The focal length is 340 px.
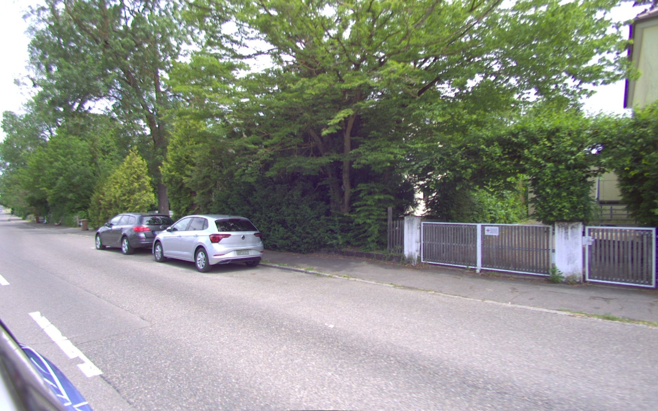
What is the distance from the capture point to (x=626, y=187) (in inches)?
336

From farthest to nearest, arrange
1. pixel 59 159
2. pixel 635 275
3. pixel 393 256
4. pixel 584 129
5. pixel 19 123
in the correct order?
pixel 19 123
pixel 59 159
pixel 393 256
pixel 635 275
pixel 584 129

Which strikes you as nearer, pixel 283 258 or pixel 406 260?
pixel 406 260

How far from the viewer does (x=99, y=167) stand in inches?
1415

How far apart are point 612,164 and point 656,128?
2.65 ft

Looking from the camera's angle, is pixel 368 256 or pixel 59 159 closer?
pixel 368 256

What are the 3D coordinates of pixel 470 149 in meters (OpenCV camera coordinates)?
(3.71, -1.36, 8.68)

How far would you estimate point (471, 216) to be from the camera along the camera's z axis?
39.7 ft

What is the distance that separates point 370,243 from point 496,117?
484 centimetres

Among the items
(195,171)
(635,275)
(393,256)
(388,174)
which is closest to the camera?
(635,275)

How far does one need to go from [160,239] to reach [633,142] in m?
11.5

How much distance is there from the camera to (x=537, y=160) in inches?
278

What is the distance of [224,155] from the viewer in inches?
609

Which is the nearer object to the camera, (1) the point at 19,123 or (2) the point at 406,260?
(2) the point at 406,260

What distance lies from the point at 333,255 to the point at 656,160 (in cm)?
791

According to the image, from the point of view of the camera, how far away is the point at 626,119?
20.7ft

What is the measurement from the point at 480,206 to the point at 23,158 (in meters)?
45.6

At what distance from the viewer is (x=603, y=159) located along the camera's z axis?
6753 mm

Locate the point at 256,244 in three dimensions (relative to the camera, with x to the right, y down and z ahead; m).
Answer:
(-1.80, 1.04, 9.18)

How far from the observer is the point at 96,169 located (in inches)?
1409

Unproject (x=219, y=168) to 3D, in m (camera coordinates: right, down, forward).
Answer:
(-4.88, -1.61, 15.89)

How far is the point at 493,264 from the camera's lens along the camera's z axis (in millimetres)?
8100

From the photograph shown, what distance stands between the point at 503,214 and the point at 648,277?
8371 millimetres
